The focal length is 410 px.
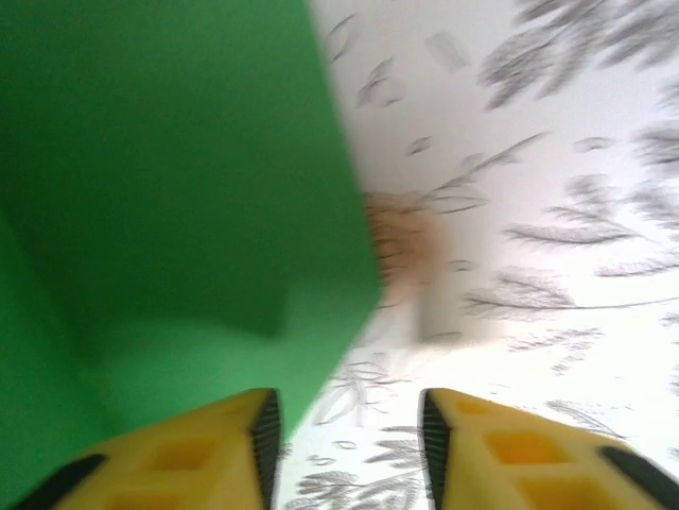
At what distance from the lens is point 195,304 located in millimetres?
110

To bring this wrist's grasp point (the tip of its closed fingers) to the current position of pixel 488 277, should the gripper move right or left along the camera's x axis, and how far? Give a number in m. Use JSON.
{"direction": "right", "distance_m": 0.033}

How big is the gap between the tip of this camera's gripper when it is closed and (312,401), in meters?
0.03

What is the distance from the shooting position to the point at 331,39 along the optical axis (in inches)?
3.37

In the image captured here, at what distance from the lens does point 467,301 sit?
102mm

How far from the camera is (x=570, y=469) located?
58 millimetres

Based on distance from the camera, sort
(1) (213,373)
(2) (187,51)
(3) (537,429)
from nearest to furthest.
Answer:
(3) (537,429) < (2) (187,51) < (1) (213,373)

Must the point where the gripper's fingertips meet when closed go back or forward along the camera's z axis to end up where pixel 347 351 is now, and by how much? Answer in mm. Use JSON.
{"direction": "forward", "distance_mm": 18}

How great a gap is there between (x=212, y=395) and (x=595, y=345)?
10.4 cm

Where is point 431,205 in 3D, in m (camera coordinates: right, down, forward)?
(0.020, -0.011, 0.095)

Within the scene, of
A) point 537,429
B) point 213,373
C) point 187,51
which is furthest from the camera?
point 213,373

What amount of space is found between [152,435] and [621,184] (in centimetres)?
10.4

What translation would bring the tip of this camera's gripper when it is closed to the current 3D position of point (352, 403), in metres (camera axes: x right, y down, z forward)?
(0.001, 0.008, 0.024)

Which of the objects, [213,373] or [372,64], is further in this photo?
[213,373]

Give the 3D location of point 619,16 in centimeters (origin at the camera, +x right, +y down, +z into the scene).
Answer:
(5.2, -4.5, 7.7)

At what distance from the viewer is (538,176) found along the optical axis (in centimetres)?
8.9

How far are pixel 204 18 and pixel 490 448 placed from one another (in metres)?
0.10

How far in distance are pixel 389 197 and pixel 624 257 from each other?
0.180 feet

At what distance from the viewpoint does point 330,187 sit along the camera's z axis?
3.78 inches

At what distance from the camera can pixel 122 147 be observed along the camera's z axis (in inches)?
3.81

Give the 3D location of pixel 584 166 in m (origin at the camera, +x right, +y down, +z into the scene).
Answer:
(0.051, -0.019, 0.087)

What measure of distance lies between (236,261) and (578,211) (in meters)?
0.08

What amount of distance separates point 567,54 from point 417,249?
5.0 centimetres

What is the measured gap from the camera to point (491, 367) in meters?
0.11

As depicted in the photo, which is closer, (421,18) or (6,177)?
(421,18)

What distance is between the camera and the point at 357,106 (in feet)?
0.29
